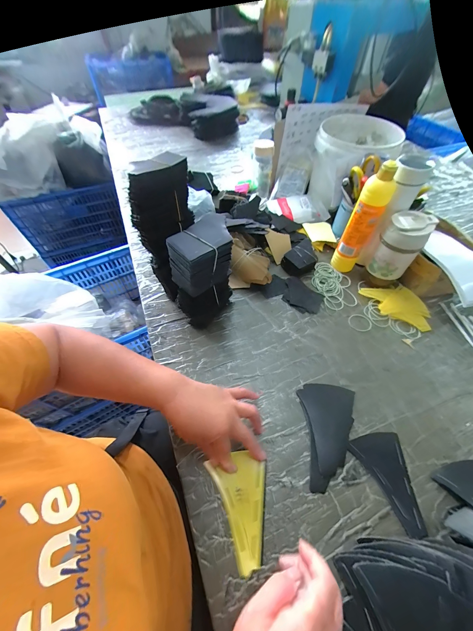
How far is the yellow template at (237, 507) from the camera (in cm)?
32.0
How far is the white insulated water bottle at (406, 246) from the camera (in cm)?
49.4
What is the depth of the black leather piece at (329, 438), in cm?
37.8
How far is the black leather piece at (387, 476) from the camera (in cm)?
34.3
